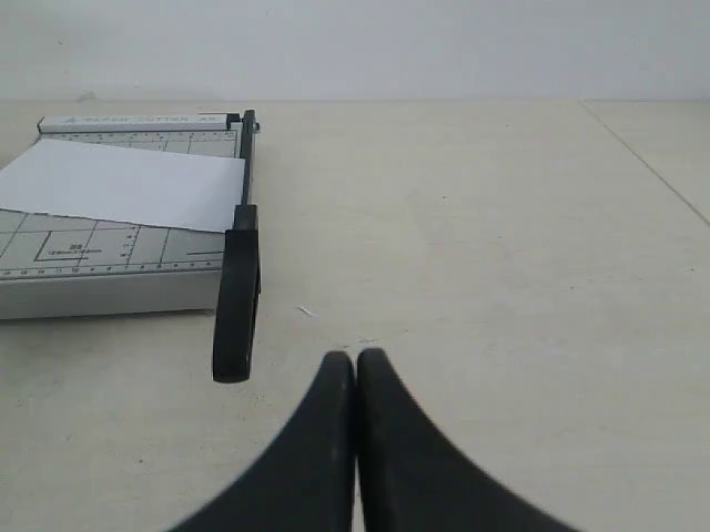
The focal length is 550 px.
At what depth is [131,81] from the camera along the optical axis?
0.629m

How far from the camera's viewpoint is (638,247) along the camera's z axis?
0.460 m

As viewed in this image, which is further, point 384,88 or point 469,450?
point 384,88

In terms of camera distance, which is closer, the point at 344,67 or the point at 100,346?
the point at 100,346

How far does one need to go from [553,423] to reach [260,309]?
0.645 feet

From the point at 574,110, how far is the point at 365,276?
1.424 ft

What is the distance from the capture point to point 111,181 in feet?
1.400

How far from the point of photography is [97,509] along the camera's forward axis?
262 mm

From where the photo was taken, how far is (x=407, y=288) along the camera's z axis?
1.316ft

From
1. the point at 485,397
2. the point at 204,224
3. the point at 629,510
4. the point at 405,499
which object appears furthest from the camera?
the point at 204,224

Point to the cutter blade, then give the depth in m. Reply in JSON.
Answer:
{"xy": [237, 289], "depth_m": 0.281}

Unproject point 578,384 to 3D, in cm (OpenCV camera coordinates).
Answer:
(13.9, 8.8, 34.0)

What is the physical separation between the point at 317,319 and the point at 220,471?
11.9cm

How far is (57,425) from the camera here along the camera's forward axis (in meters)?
0.297

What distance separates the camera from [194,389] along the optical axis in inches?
12.59

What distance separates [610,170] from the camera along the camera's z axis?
0.567m

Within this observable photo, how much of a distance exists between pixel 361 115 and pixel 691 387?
0.436 metres

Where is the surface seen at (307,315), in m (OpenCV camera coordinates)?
(-0.031, 0.050, 0.373)
